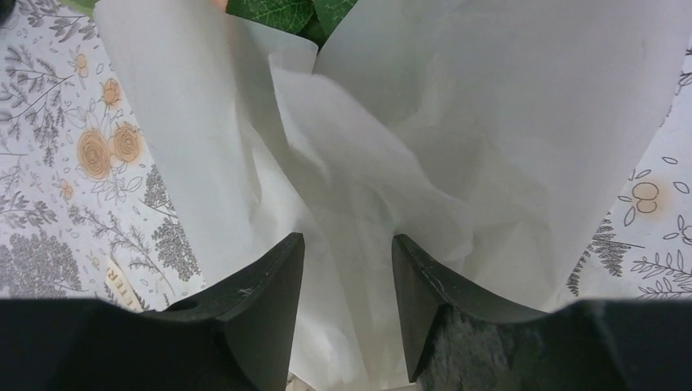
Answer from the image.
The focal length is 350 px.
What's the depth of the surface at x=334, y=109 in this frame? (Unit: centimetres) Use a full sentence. The estimated depth of the surface at x=334, y=109 from the camera is 14.2 centimetres.
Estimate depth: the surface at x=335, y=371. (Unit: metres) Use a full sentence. From the lens, the surface at x=335, y=371 is about 0.167 metres away.
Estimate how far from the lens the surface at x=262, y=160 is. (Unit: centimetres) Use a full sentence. Relative to the camera, the surface at x=262, y=160 sits at a depth of 15.4 centimetres.
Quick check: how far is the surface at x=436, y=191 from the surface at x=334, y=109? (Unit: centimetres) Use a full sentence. A string stretched from the surface at x=436, y=191 to the surface at x=334, y=109 would measure 5.4 centimetres.
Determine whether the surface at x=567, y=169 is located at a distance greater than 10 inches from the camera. No.
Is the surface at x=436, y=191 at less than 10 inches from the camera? Yes.
